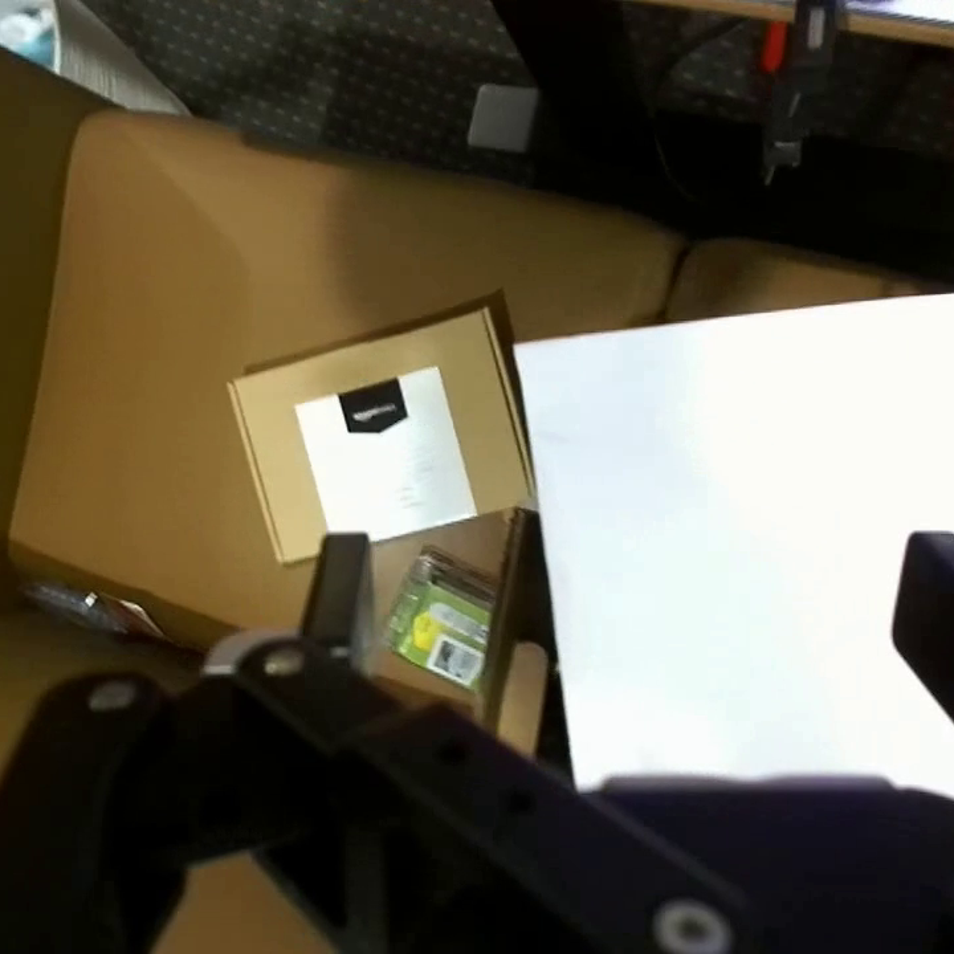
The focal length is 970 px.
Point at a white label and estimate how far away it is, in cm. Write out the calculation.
Position in the image: (391, 478)
Opposite edges: (314, 478), (458, 440)
Size in pixels = sqrt((458 - 314)^2 + (478 - 440)^2) = 149 px
Real size ≈ 13.1 cm
Depth = focal length * real size / size in pixels = 970 * 13.1 / 149 = 85.3 cm
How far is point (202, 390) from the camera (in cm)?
89.3
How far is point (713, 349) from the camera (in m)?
0.473
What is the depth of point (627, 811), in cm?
9.6
